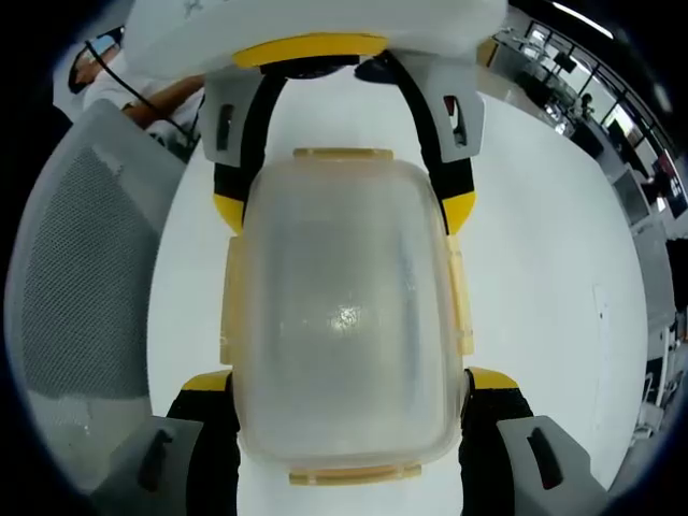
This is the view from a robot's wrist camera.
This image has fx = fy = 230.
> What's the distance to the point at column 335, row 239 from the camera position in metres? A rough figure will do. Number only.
0.11
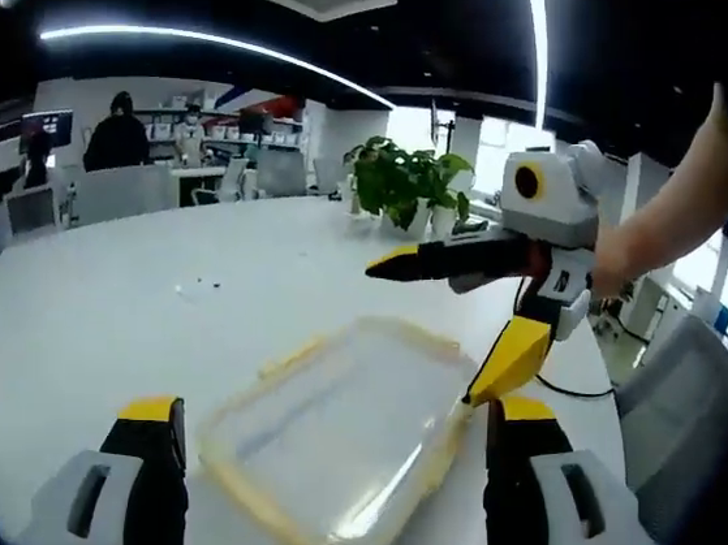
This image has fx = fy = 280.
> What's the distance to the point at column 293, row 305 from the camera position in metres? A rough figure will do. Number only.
0.36
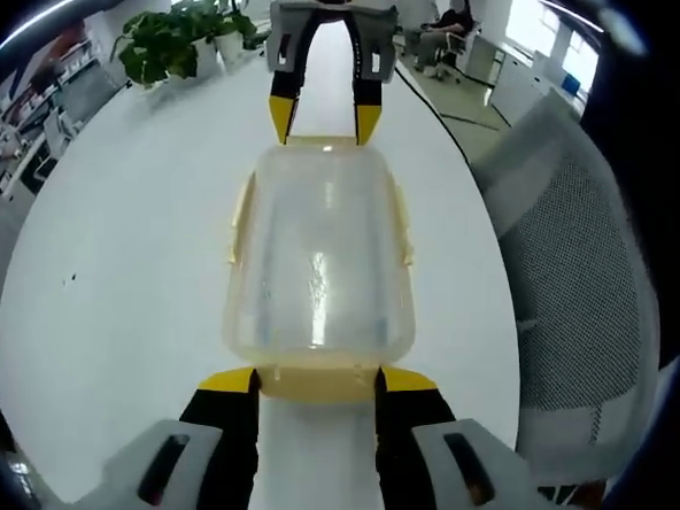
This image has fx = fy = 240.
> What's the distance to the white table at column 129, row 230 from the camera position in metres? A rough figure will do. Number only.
0.24
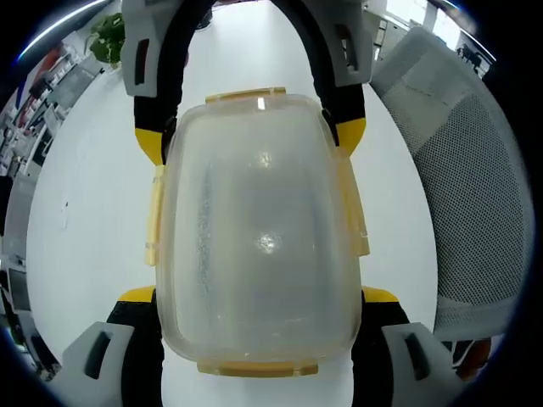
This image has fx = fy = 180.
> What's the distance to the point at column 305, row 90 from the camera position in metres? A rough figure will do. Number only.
0.21
